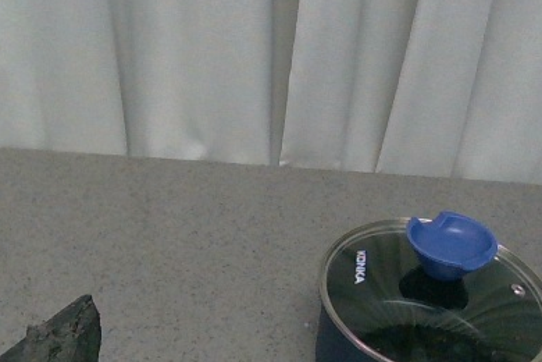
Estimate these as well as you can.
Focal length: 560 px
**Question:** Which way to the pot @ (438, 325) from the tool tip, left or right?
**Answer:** I'd say right.

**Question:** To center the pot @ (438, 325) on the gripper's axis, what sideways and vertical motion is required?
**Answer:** It's 10.1 cm right and 18.6 cm down.

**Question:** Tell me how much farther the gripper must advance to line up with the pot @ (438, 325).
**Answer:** 21.0 cm in the pointing direction.

